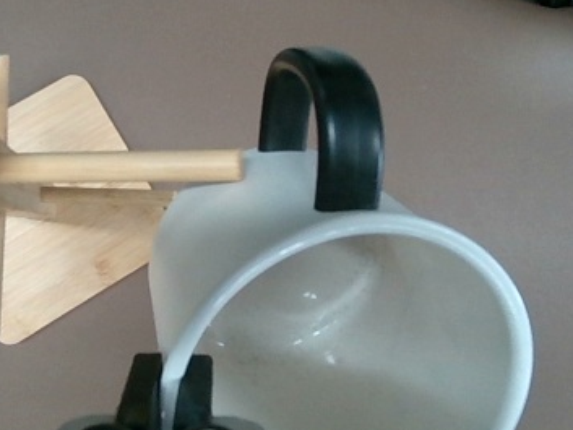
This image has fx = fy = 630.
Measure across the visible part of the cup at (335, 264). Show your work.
Actual size ≈ 11.3 cm
Edges: (161, 222), (525, 310)
Size in the image = √((525 − 161)² + (310 − 222)²) = 374 px
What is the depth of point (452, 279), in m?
0.184
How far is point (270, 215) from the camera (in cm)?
16.2
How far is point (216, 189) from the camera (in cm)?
19.6
